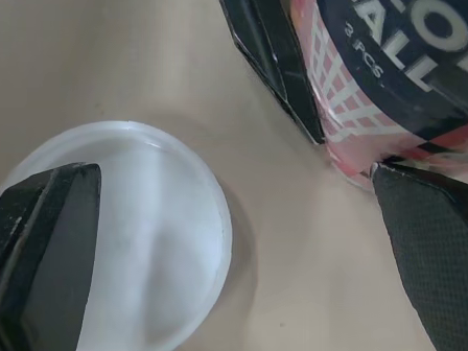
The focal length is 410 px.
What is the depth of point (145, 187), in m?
0.117
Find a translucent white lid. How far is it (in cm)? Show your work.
Position in the image: (144, 246)
Endpoints: (80, 126), (177, 345)
Apparent span = √((177 - 80)² + (345 - 126)²) = 240 px
True span ≈ 6.3 cm
Depth = focal length · true span / apparent span = 410 · 6.3 / 240 = 10.8 cm
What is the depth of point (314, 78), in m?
0.100
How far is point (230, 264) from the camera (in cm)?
11.6
